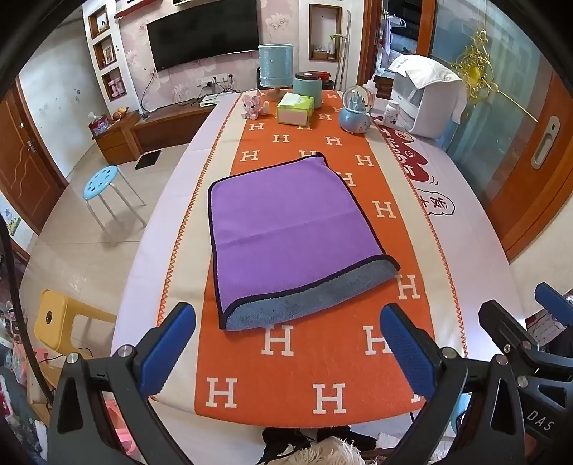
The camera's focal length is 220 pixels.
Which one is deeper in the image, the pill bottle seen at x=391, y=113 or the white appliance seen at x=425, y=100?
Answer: the pill bottle
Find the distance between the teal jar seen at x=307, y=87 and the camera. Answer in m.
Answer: 0.629 m
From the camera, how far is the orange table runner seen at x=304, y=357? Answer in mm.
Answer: 279 mm
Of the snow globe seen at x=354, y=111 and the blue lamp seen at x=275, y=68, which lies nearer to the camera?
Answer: the snow globe
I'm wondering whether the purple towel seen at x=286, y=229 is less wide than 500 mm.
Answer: yes
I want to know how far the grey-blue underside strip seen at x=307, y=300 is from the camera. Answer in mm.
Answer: 316 mm
